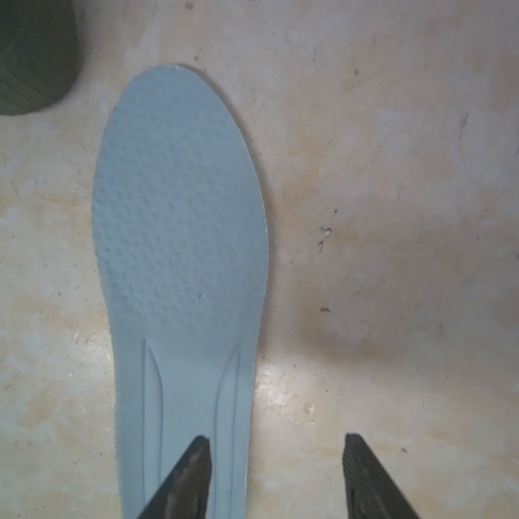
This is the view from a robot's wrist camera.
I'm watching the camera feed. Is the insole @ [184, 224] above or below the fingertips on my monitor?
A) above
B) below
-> A
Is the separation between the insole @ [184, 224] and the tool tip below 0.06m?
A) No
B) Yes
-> A
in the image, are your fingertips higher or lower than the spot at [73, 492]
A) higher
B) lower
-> A
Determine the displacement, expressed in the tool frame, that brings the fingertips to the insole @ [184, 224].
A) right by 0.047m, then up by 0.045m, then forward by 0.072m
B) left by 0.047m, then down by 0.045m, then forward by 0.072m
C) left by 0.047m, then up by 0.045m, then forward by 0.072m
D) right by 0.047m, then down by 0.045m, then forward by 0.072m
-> C
